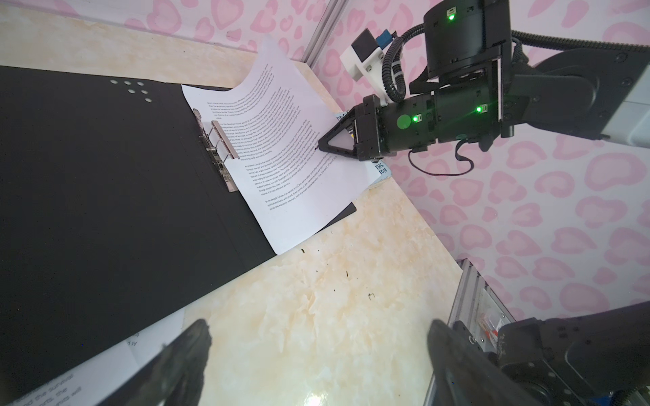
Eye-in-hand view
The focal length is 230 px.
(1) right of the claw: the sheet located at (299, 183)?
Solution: no
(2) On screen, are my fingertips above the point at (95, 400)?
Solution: yes
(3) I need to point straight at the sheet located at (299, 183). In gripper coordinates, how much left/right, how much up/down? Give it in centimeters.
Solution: 2.5 centimeters to the left; 5.3 centimeters down
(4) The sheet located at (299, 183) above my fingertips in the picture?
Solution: yes
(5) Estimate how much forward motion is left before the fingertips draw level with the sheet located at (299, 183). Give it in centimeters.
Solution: 28.3 centimeters
